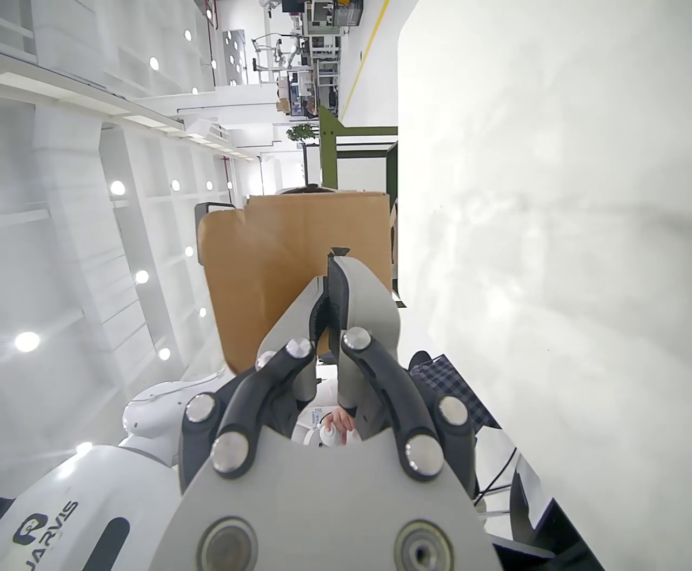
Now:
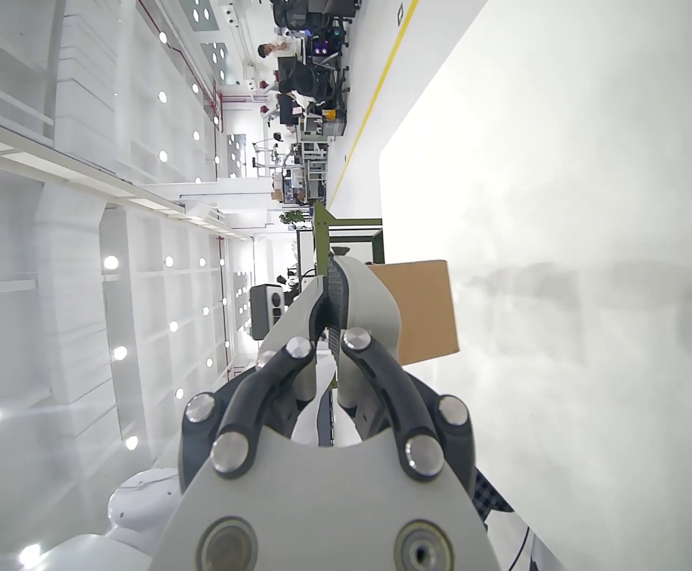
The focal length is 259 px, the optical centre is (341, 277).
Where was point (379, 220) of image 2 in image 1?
[395, 129]
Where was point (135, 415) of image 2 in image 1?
[165, 331]
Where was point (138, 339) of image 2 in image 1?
[157, 264]
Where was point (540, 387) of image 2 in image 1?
[569, 326]
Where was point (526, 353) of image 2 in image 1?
[559, 286]
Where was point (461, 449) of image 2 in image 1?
on the gripper
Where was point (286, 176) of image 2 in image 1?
[293, 81]
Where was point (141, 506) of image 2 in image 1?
[153, 418]
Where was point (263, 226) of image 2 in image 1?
[269, 144]
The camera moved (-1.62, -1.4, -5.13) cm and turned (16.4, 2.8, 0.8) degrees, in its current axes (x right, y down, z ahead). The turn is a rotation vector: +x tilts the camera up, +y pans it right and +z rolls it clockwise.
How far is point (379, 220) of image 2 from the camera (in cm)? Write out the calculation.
Same point in image 1: (395, 129)
Lens distortion: small
Corrected for the turn = (395, 129) rotated by (-16.4, -2.8, -0.8) degrees = (375, 216)
Shift in x = 375 - 379 = -4 px, too small to triangulate
Estimated depth ≈ 98.7 cm
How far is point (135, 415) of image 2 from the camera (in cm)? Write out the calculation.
Same point in image 1: (165, 331)
Lens distortion: too large to triangulate
Estimated depth ≈ 410.6 cm
